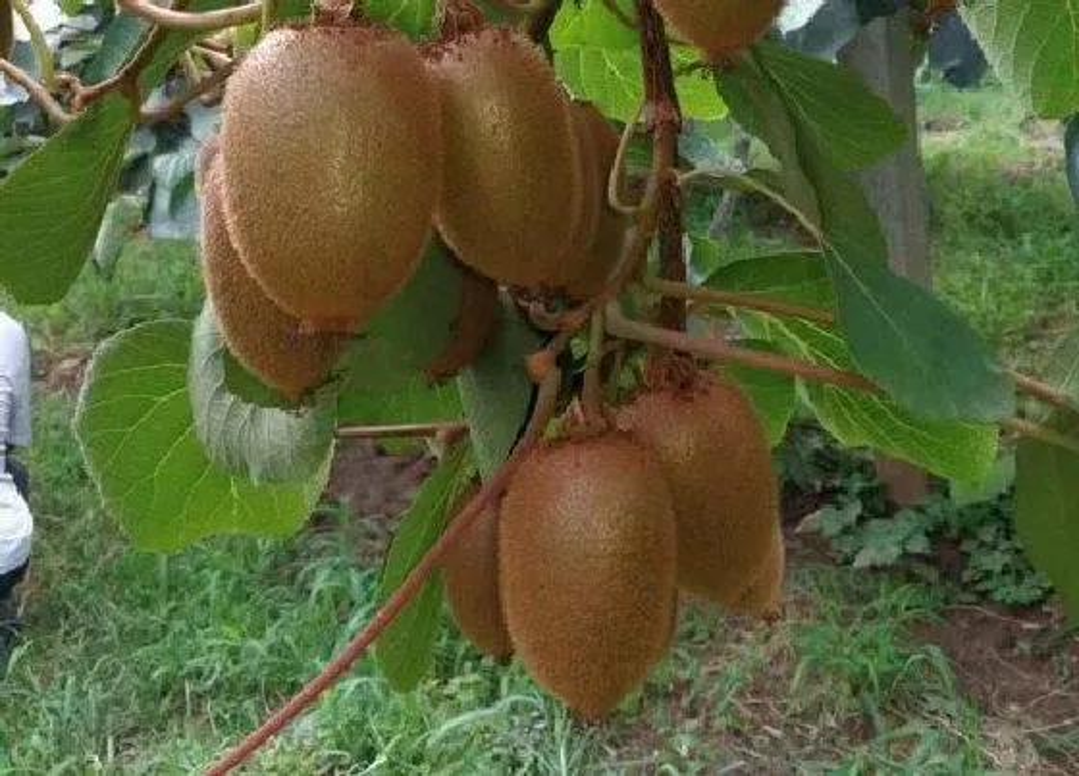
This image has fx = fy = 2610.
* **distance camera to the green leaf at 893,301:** 69 centimeters.
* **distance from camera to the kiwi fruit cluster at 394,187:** 59 centimeters.
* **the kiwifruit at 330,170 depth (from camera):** 59 centimeters.
